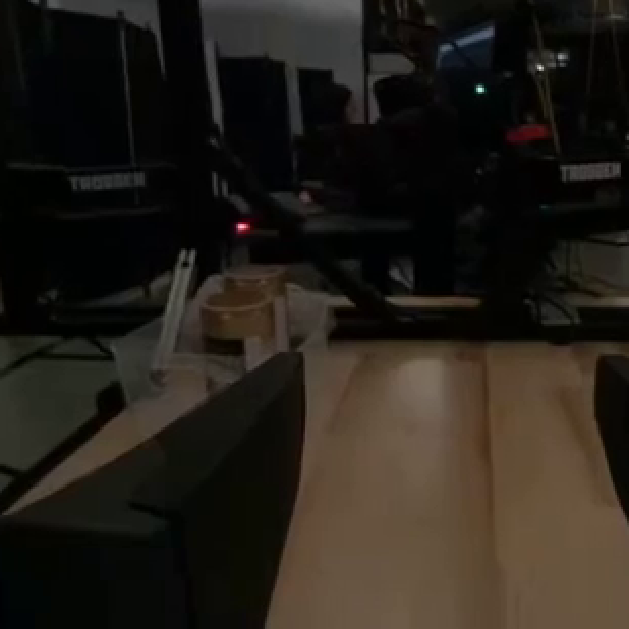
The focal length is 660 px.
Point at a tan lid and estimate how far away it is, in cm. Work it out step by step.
Location: (237, 312)
Edges: (202, 315), (273, 315)
Apparent size = 273 - 202 = 71 px
Actual size: about 5.5 cm
Depth = focal length * actual size / apparent size = 660 * 5.5 / 71 = 51.1 cm
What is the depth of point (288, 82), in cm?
531.7
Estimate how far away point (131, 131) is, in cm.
344.3
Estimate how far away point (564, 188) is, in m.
0.783
